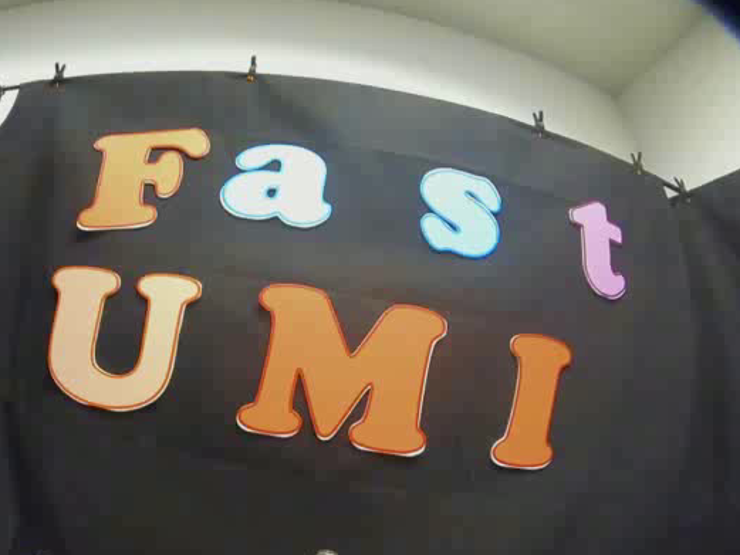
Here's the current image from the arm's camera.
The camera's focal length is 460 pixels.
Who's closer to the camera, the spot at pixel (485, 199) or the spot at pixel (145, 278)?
The spot at pixel (145, 278)
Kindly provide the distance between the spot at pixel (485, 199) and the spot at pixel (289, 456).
0.729 m
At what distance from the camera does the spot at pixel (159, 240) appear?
0.849 m
